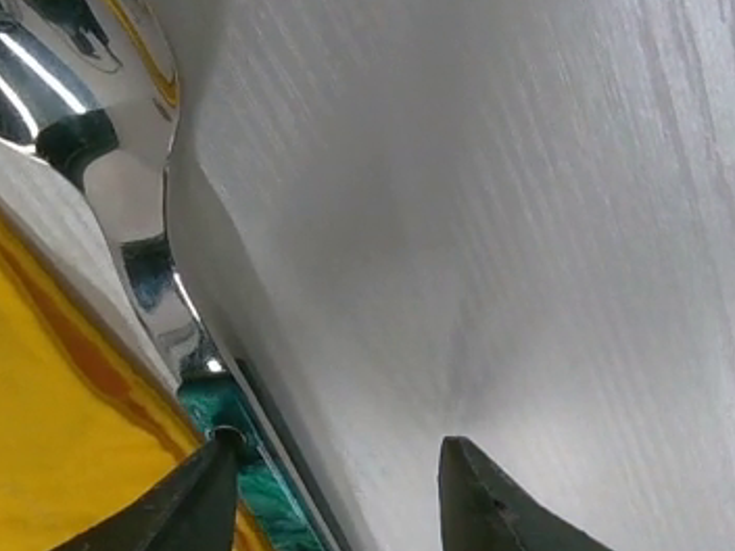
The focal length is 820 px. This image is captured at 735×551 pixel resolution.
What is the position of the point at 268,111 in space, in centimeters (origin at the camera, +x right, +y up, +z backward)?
(-1.4, 2.3, -11.9)

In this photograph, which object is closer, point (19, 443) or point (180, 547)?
point (180, 547)

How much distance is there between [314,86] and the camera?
116 millimetres

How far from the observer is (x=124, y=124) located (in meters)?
0.11

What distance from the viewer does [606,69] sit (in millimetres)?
112

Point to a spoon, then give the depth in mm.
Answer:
(136,249), 129 mm

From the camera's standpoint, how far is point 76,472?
0.543 feet

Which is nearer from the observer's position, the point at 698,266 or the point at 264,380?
the point at 698,266

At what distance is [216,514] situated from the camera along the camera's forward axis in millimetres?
120

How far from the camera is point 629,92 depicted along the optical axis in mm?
114

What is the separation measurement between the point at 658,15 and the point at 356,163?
0.148ft

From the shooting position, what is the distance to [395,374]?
14.6cm

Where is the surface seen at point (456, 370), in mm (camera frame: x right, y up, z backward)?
(16, -17, -145)

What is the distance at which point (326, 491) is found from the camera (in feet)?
0.55

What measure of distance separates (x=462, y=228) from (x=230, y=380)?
1.91 inches

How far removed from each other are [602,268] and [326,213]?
0.145 ft

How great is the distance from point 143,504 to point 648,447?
0.312 feet

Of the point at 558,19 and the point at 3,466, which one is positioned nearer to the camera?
the point at 558,19
